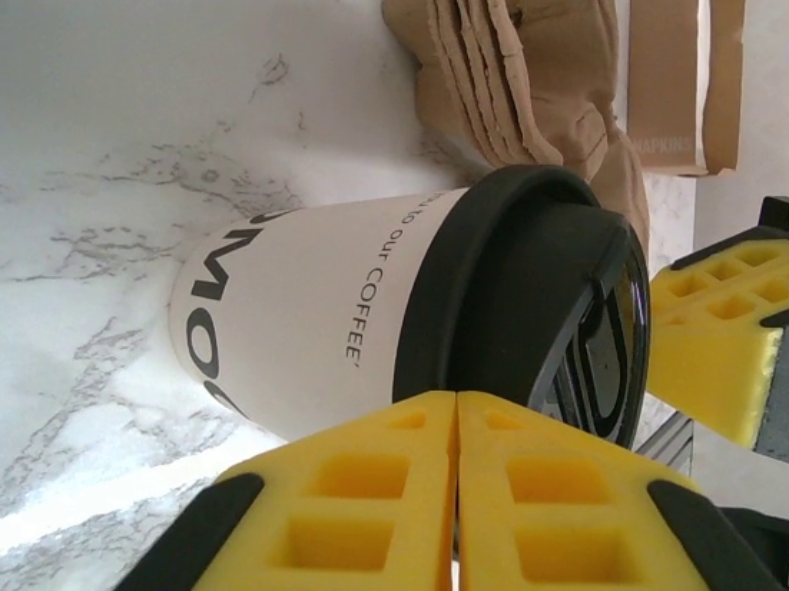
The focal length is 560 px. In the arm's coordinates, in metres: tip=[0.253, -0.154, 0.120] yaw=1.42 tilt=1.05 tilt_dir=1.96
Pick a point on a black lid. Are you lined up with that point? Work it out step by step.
Black lid: at (529, 305)
Going straight down, the gripper lands at: (335, 388)
Offset right in the image ≈ 0.010 m
Offset up in the image ≈ 0.019 m
Image right, in the arm's axes = (cos(yaw), sin(yaw)) = (cos(1.42), sin(1.42)) = (0.150, 0.989)
Image up, in the arm's axes = (-sin(yaw), cos(yaw)) = (-0.989, 0.150)
Move = offset right × image right + offset up × image up = 0.010 × (0.150, 0.989) + 0.019 × (-0.989, 0.150) = (-0.017, 0.013) m
New position = tip + move = (0.253, -0.154) + (-0.017, 0.013) = (0.236, -0.141) m
Distance to move = √((-0.017)² + 0.013²) = 0.021 m
Lined up (within 0.02 m)? 0.021 ≥ 0.02, so no
